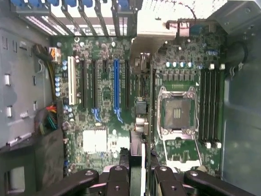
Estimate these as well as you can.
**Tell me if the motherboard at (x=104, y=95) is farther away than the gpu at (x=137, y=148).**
yes

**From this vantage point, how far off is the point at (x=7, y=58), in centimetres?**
20.6 cm

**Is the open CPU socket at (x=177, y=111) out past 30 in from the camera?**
no

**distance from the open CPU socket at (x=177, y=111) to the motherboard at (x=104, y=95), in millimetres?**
143 mm

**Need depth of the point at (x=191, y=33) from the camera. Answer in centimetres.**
32.1 cm

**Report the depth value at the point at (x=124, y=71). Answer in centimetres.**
32.5 cm

